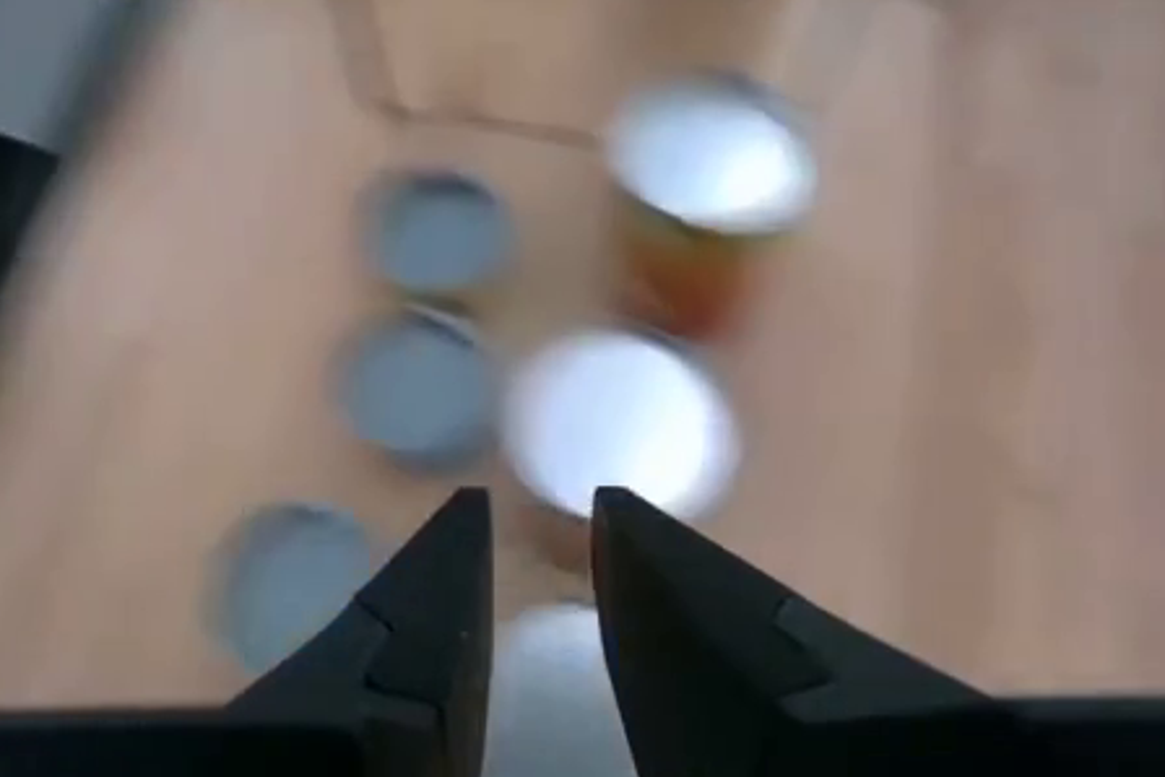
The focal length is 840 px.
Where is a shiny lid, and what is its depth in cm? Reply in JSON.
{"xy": [708, 146], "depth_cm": 29.6}
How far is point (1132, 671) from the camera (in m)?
0.352
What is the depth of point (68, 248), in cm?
47.3
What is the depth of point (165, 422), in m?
0.428
